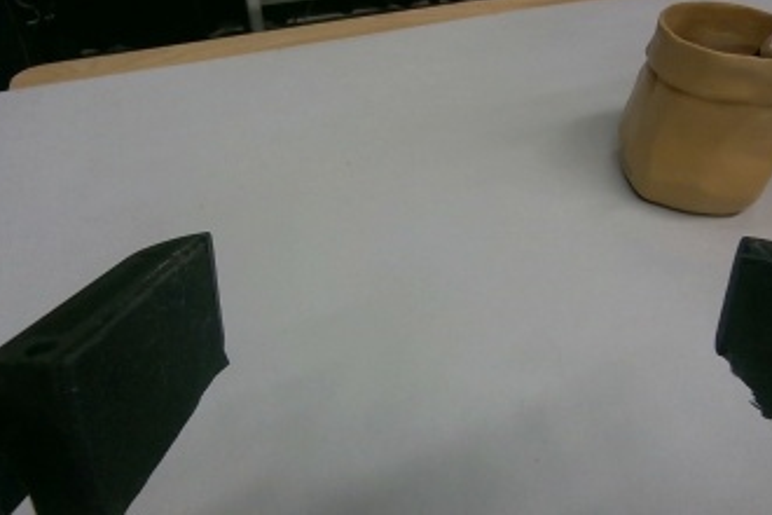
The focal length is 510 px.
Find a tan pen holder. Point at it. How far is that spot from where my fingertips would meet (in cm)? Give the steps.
Where the fingertips would meet: pixel (464, 268), depth ≈ 11.4 cm
Tan pen holder: pixel (714, 97), depth ≈ 21.8 cm
Ahead = object depth - fingertip depth = 21.8 - 11.4 = 10.4 cm
Right of the fingertips ≈ 11.7 cm
Down from the fingertips ≈ -6.7 cm
Total distance = √(ahead² + right² + down²) = √(10.4² + 11.7² + (-6.7)²) = 17.0 cm
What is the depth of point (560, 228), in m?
0.247
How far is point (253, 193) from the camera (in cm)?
26.6
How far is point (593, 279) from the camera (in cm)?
22.2
